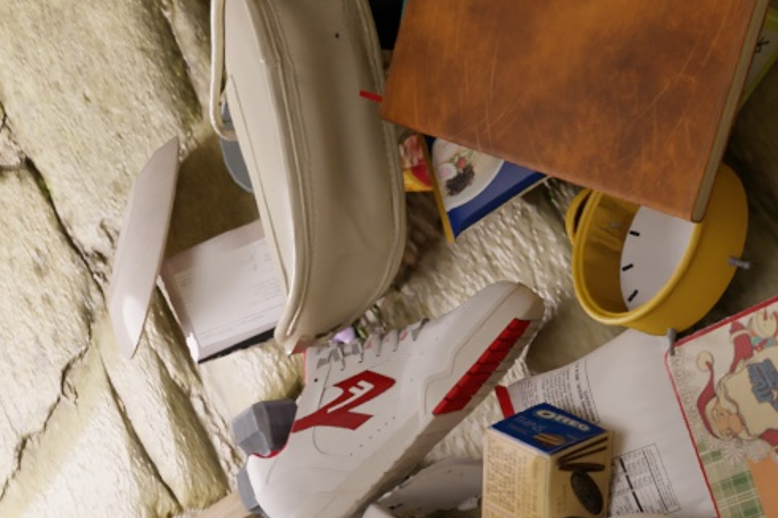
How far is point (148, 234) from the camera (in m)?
1.177
